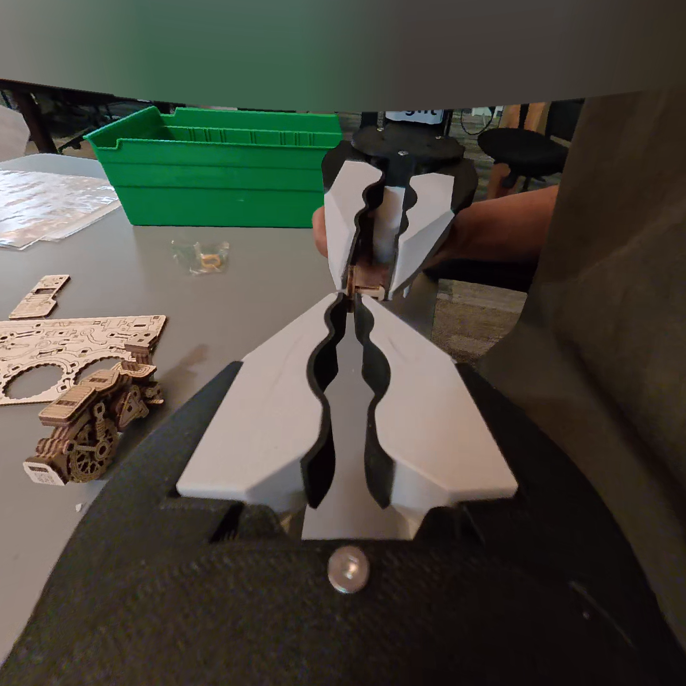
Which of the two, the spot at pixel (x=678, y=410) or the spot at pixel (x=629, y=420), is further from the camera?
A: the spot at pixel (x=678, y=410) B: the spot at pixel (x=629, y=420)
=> B
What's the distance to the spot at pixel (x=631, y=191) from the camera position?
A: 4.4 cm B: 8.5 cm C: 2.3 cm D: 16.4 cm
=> D
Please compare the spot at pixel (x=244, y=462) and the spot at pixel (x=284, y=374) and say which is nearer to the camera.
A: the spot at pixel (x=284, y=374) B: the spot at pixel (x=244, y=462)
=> B
